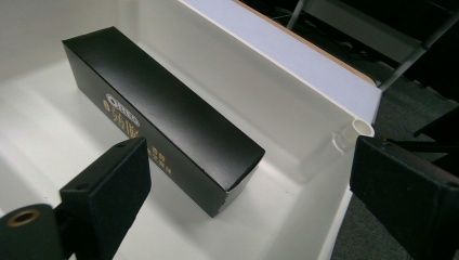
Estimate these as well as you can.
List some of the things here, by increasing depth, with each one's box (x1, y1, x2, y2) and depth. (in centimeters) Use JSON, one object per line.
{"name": "black Oreo box", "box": [63, 27, 264, 217], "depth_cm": 16.4}
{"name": "white plastic bin", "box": [0, 0, 380, 260], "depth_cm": 22.1}

